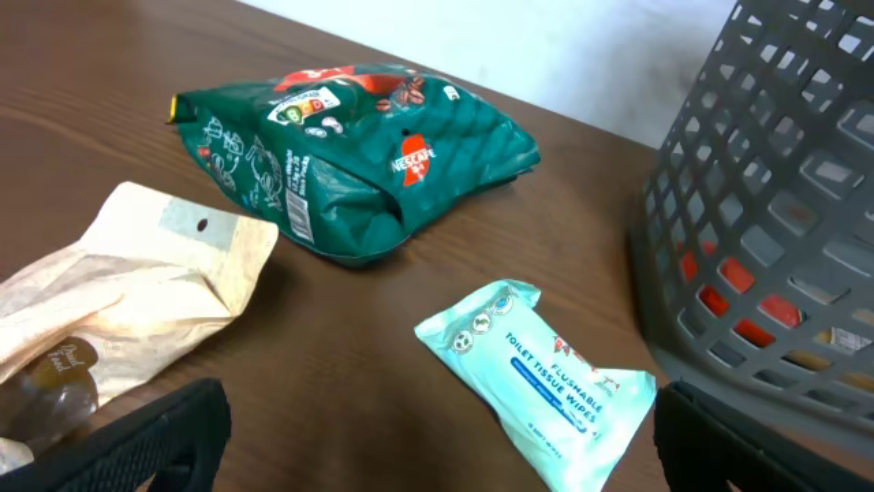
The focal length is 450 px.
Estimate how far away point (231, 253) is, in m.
0.220
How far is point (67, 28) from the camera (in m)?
0.433
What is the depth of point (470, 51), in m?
0.571
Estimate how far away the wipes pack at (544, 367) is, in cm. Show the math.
True size ~ 11.8 cm
Endpoints: (476, 289), (622, 456)
Apparent size = sqrt((622 - 476)**2 + (456 - 289)**2) = 222 px
Distance from the camera = focal length * true size / apparent size = 450 * 11.8 / 222 = 23.9 cm
